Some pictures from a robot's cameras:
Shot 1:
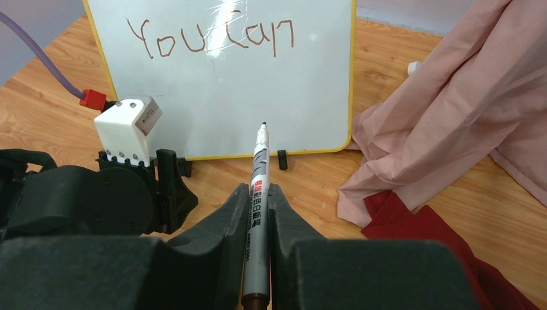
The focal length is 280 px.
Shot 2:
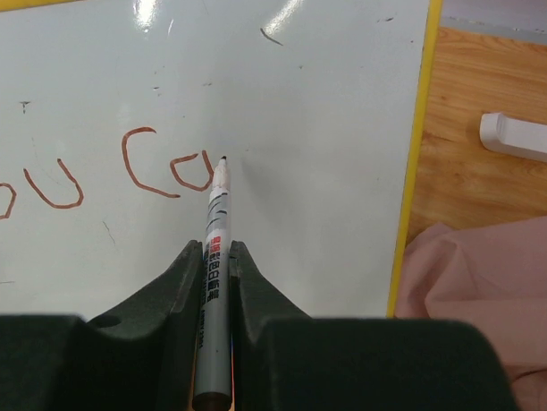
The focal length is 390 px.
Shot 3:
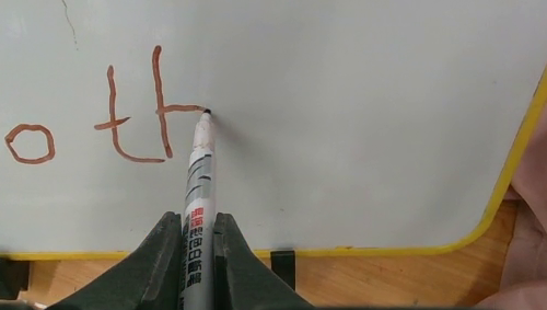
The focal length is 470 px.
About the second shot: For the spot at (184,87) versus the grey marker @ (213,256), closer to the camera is the grey marker @ (213,256).
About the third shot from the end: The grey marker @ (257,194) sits 0.133 m from the camera.
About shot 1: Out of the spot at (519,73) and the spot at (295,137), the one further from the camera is the spot at (295,137).
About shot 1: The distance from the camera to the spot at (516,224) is 0.382 m.
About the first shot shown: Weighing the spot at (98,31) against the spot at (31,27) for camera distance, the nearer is the spot at (98,31).
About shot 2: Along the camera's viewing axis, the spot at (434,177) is 0.400 m out.
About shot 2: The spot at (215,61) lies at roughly 0.192 m from the camera.
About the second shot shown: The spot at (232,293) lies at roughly 0.104 m from the camera.
